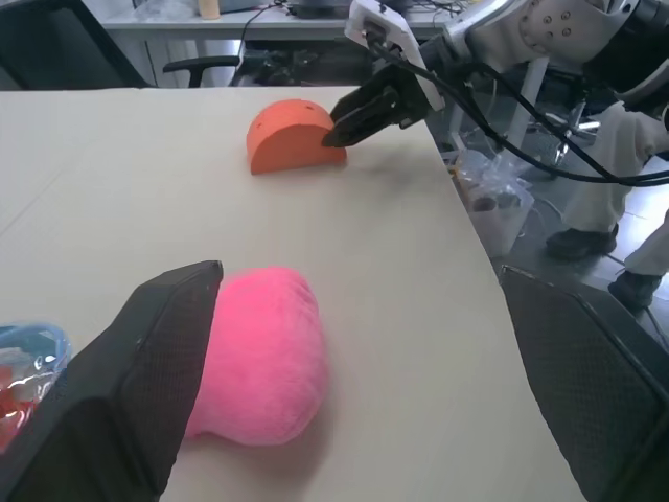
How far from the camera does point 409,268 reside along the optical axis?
0.996 ft

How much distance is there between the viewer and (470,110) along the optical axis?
36.7cm

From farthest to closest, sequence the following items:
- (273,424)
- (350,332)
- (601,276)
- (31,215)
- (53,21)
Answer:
(601,276), (53,21), (31,215), (350,332), (273,424)

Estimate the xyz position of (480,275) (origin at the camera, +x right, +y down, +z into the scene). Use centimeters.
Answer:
(10.5, 1.7, 29.6)

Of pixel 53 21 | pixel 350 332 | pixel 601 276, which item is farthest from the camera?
pixel 601 276

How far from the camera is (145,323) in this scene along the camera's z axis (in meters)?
0.07

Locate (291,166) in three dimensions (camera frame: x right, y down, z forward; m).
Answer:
(-0.043, -0.087, 0.418)

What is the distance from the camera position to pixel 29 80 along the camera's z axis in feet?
2.73

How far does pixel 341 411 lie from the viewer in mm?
211

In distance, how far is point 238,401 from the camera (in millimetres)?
181

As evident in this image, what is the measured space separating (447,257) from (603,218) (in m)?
1.18

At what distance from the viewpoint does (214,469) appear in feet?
0.62

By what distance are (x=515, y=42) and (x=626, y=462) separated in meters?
0.36

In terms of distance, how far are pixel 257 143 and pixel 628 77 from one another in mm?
317

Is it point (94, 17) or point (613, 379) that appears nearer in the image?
point (613, 379)

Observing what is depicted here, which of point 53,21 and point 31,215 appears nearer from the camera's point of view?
point 31,215

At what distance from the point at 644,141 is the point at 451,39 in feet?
2.99

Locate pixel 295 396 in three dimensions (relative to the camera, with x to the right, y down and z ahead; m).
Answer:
(-0.017, 0.064, 0.183)

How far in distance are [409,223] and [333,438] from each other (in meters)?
0.20

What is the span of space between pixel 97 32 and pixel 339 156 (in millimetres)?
808

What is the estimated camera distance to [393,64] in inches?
14.27

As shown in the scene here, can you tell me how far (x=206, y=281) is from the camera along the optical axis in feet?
0.29

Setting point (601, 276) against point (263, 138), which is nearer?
point (263, 138)
